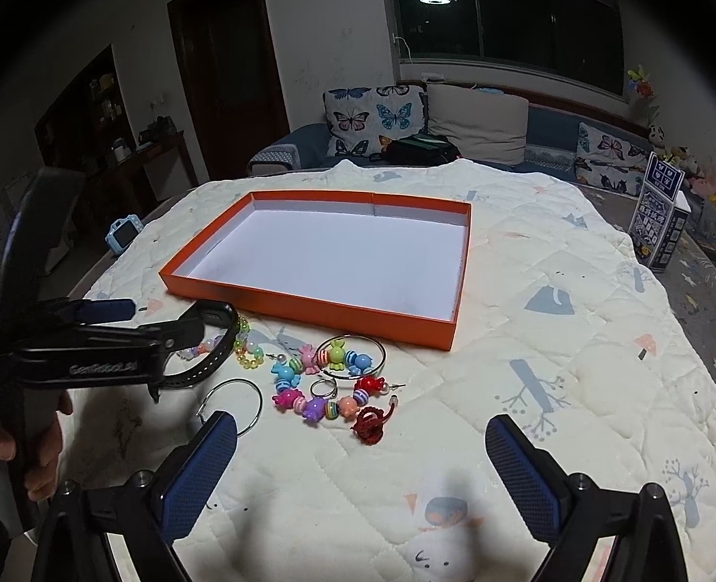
- Find the depth of the spot at (x=240, y=116).
- Roughly 205.2 centimeters from the viewpoint.
- How far back from the lens is the spot at (x=208, y=181)?
- About 246.0 centimeters.
- Where along the depth axis is the spot at (x=352, y=463), counting from the camera?
- It's about 15.3 centimeters away.
- please estimate depth for the spot at (x=268, y=92)
- The camera is 190.2 centimeters from the spot at (x=268, y=92).
- how far away is the spot at (x=138, y=372) from the camera in this shot
- Depth: 11.8 centimeters.
- Which of the two, the spot at (x=183, y=377) or the spot at (x=311, y=467), is further from the camera?
- The spot at (x=183, y=377) is farther.
